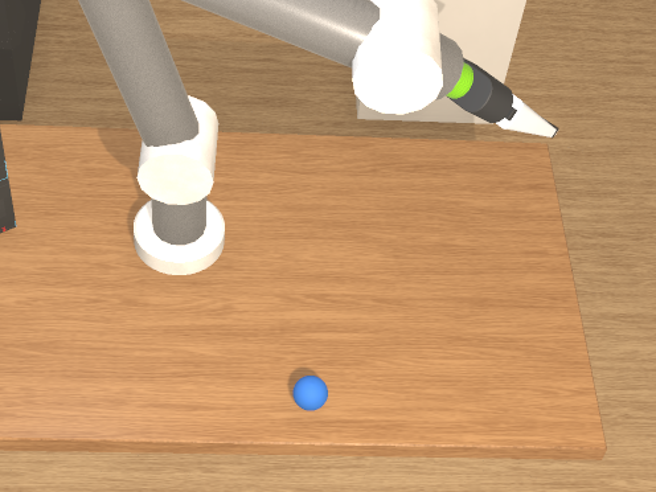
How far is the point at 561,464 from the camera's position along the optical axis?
2.433m

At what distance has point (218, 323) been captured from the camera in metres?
1.602

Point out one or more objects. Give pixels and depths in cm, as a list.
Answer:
- ball (310,393): 150.1 cm

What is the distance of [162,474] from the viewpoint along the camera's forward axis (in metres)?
2.343

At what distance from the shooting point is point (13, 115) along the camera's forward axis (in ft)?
9.390

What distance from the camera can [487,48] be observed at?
2815mm

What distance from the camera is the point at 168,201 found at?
5.061 ft

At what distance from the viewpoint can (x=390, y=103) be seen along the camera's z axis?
4.245ft
